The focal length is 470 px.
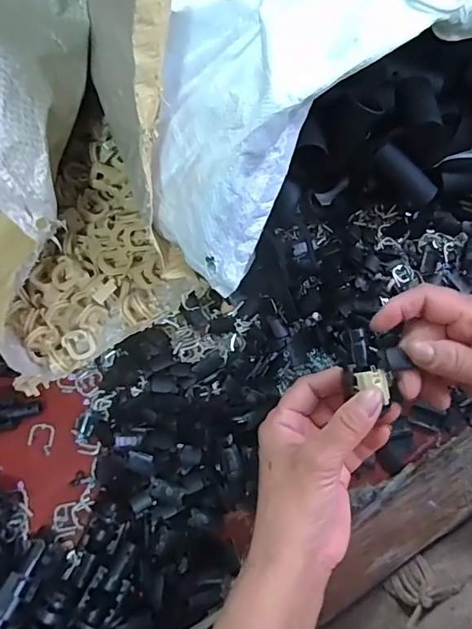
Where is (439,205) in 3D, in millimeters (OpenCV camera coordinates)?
(180, -97, 389)

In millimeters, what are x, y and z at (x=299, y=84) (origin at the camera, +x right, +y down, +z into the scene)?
(40, -143, 276)

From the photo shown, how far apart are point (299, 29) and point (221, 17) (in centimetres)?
7.0

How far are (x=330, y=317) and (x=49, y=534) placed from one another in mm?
264

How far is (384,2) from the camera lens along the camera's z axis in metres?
0.28

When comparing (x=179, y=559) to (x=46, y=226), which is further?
(x=179, y=559)

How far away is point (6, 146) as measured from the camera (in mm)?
277

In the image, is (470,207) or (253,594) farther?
(470,207)

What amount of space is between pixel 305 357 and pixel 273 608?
0.17m

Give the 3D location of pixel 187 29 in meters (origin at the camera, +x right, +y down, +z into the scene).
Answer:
(-0.035, -0.207, 0.326)

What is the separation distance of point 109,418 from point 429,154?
1.095 feet

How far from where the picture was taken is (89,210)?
40.2 centimetres

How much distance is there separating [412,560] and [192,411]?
0.19 meters

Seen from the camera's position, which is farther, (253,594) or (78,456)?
(78,456)

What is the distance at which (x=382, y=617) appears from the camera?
32.5 centimetres

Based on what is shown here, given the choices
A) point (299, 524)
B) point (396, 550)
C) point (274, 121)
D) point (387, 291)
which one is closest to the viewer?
point (299, 524)

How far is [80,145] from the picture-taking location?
415 millimetres

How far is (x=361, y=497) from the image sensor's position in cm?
36.2

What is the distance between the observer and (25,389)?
399 mm

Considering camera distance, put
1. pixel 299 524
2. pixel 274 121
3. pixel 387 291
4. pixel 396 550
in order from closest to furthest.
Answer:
1. pixel 299 524
2. pixel 274 121
3. pixel 396 550
4. pixel 387 291

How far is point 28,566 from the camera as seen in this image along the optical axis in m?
0.35

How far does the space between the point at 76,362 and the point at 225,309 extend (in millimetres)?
127

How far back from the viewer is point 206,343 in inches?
15.62
